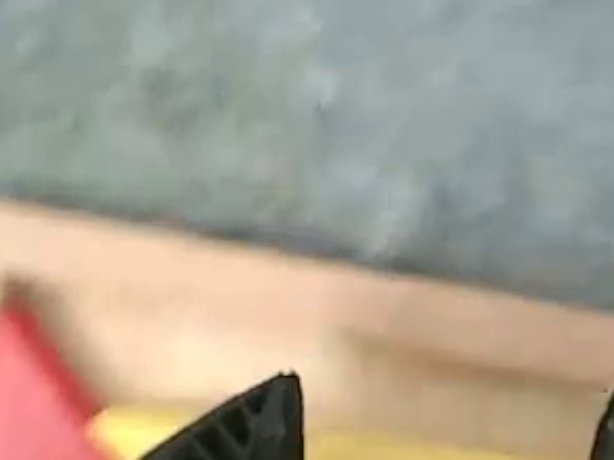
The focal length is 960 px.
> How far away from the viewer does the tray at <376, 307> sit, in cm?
13.5
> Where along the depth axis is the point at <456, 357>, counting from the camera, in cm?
13.4
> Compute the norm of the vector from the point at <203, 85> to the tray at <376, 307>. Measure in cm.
4.4
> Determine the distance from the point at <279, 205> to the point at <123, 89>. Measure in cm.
3.0
